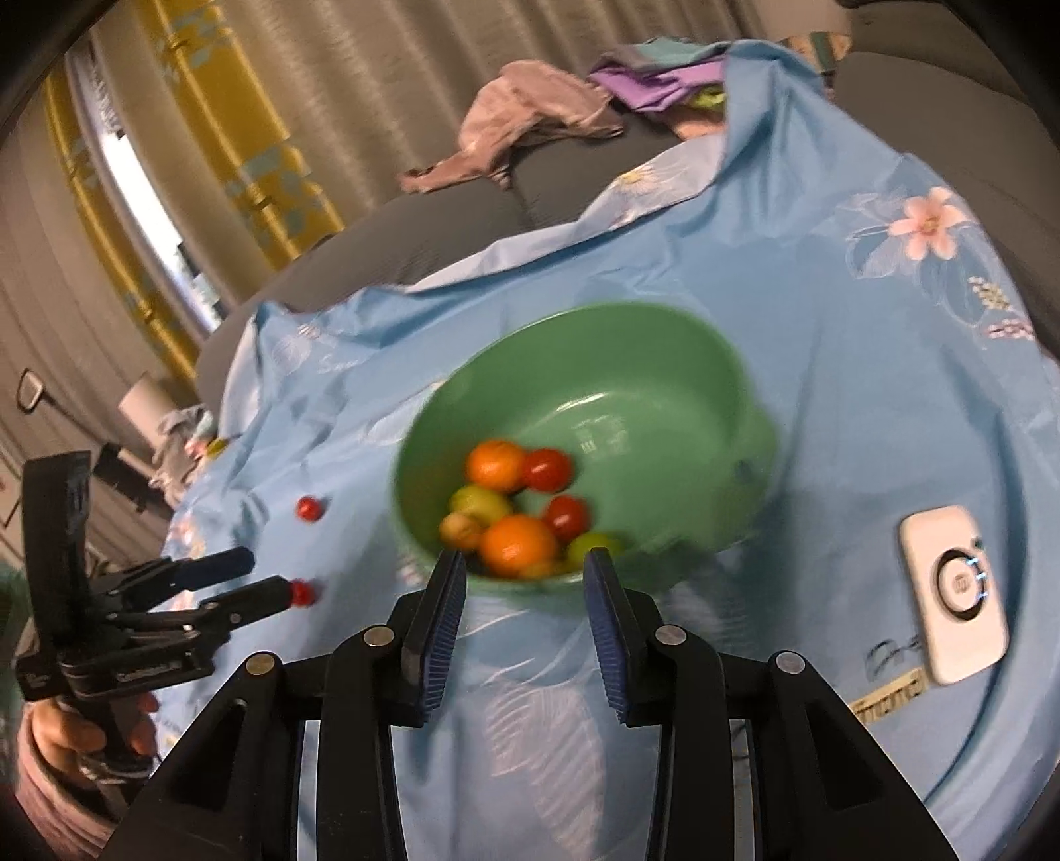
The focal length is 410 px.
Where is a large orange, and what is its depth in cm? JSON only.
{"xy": [519, 546], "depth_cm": 20.7}
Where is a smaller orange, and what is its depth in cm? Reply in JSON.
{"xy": [495, 465], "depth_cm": 26.8}
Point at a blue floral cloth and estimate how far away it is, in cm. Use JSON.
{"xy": [827, 318], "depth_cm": 27.5}
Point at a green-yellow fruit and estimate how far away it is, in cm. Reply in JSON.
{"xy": [483, 503], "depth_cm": 24.9}
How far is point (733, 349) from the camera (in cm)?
18.0
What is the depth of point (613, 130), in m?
0.45
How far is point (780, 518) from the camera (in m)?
0.19
